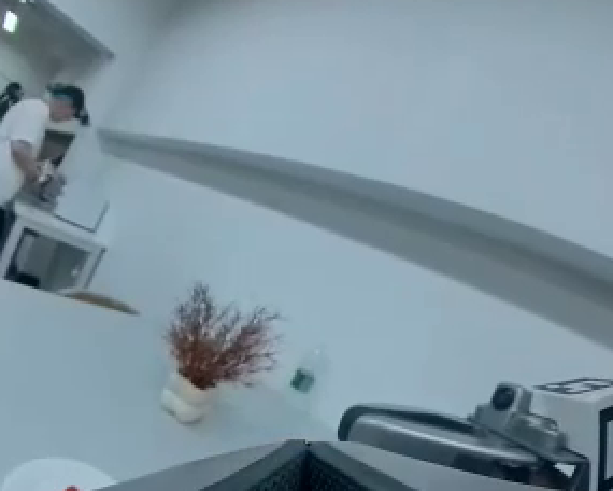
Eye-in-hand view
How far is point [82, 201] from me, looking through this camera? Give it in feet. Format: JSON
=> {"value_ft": 6.3}
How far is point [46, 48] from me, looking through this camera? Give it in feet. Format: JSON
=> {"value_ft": 10.6}
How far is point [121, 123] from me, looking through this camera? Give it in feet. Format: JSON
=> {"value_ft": 6.9}
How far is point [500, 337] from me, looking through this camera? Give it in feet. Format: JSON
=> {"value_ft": 2.6}
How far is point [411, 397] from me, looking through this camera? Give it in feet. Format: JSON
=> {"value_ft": 2.7}
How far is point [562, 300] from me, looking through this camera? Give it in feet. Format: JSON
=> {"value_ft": 2.4}
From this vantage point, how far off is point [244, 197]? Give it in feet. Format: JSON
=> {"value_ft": 4.8}
